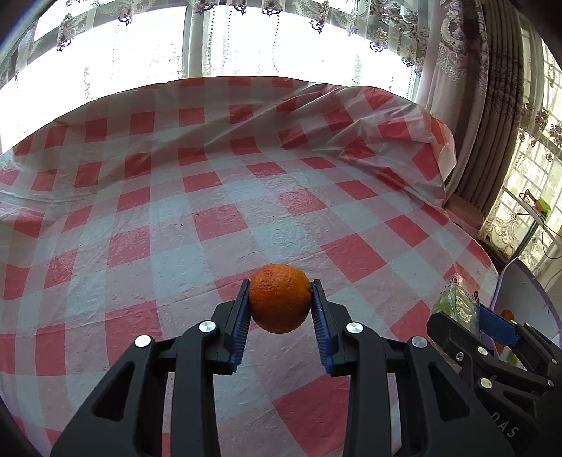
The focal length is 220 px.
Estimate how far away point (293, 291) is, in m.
0.104
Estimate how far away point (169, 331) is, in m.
0.141
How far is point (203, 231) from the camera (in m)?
0.232
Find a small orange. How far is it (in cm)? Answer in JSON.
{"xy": [280, 297], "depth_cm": 10.1}
